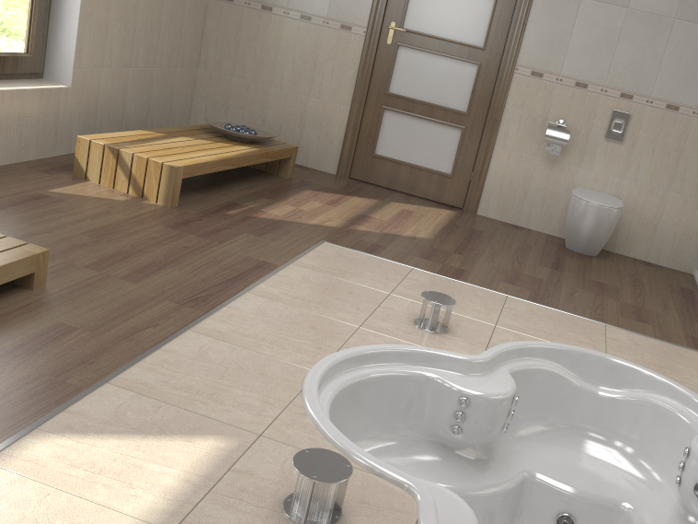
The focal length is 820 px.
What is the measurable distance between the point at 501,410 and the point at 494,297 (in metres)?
1.01

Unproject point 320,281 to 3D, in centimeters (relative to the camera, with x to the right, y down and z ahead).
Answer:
(-13, 9, 369)

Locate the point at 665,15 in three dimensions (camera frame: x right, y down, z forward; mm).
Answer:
(2023, -1577, 5089)

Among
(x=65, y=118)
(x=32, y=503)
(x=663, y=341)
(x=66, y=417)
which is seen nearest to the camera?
(x=32, y=503)

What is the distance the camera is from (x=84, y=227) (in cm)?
371

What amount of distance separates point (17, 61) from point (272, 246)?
5.89 ft

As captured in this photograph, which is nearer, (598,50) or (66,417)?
(66,417)

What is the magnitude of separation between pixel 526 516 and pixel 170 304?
5.37 feet

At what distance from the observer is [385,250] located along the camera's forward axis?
4.39 m

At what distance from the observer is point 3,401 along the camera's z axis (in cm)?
224

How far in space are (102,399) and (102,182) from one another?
7.55 feet

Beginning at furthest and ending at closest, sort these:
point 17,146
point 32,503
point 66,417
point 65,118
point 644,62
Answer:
point 644,62
point 65,118
point 17,146
point 66,417
point 32,503

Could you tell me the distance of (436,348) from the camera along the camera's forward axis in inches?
127

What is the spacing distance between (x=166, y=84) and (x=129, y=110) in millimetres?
469

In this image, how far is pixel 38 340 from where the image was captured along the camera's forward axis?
2.61 meters

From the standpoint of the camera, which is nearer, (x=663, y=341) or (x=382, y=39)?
(x=663, y=341)

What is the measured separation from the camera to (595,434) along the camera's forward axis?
3498 millimetres

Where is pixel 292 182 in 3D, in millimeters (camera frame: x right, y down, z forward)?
(-371, -526, 5450)

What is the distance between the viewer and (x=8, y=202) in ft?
12.6

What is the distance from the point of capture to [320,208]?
4948mm

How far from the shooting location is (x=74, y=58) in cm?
470

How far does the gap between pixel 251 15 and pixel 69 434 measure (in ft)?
14.3
